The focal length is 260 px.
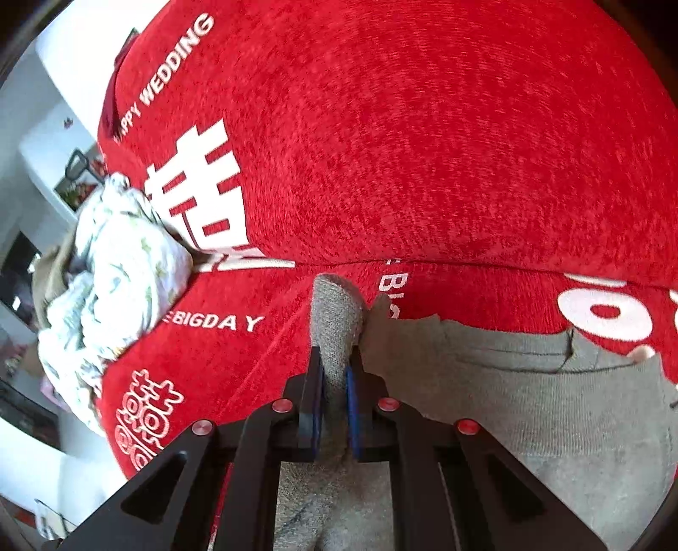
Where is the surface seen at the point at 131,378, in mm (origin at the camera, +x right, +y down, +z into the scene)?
(-383, 169, 365)

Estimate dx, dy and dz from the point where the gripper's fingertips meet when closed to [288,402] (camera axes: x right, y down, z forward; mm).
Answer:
(-15, 0, -51)

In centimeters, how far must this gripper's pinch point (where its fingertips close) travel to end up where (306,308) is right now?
20.8

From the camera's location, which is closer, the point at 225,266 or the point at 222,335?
the point at 222,335

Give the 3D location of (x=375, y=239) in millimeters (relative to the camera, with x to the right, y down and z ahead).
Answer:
(45, -53, 266)

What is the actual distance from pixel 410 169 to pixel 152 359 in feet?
1.577

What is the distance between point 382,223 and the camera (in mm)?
241

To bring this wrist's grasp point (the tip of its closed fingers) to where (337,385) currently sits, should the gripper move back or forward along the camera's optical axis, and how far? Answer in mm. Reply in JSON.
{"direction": "back", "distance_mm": 29}

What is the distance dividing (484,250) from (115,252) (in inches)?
24.24

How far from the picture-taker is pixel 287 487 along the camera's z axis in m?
0.083

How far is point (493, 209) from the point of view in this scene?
17.0 centimetres

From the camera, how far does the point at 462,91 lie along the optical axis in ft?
0.405

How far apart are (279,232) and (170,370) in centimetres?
27.6

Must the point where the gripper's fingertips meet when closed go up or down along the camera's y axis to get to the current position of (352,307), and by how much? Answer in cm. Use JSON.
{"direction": "up", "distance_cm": 2.9}

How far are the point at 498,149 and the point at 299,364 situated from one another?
0.273 metres

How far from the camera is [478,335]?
0.666 ft

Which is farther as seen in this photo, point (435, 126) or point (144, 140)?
point (144, 140)

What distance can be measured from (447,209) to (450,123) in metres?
0.073

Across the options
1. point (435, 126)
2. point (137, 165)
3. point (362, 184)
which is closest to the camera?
point (435, 126)

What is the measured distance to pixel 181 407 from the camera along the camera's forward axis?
0.971ft

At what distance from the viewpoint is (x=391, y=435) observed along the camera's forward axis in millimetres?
68

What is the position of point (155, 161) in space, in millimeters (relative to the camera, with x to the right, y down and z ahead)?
(-352, -255, 382)

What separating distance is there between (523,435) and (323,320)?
0.568ft

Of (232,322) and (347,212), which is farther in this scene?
(232,322)

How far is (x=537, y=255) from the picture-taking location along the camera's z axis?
18.2 cm

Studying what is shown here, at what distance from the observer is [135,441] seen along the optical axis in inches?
10.86

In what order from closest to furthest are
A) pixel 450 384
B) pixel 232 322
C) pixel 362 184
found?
pixel 450 384
pixel 362 184
pixel 232 322
